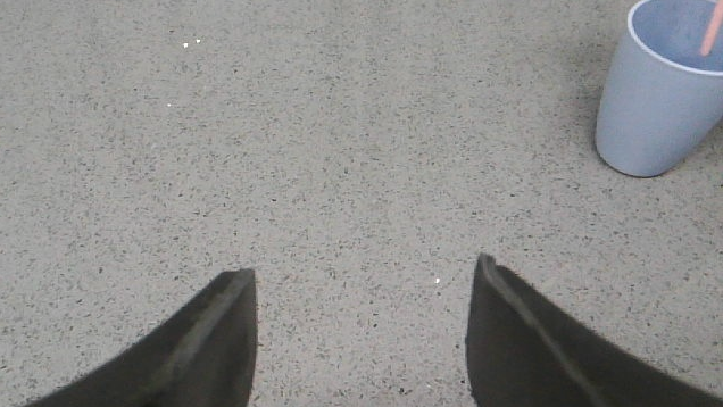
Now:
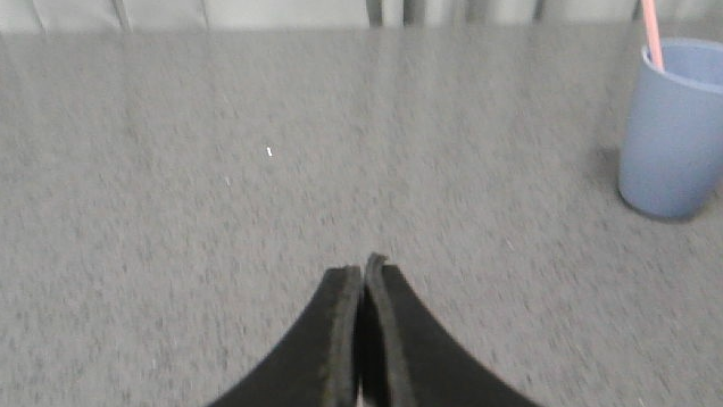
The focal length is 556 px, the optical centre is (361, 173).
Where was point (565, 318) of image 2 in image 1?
hidden
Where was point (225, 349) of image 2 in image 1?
hidden
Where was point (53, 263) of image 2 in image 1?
[31, 267]
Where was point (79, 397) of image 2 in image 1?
out of view
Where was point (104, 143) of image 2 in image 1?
[63, 113]
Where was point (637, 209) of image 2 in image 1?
[611, 166]
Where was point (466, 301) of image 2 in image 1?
[434, 288]
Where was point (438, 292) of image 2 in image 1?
[407, 279]
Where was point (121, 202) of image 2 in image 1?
[89, 189]
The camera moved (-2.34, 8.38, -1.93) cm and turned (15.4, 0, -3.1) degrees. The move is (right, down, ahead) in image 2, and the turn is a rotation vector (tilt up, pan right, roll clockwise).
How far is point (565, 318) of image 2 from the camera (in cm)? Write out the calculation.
In image 1: hidden, so can't triangulate
Depth by eye ~ 31.8 cm
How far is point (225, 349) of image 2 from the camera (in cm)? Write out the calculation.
In image 1: hidden, so can't triangulate
Depth by eye ~ 29.4 cm
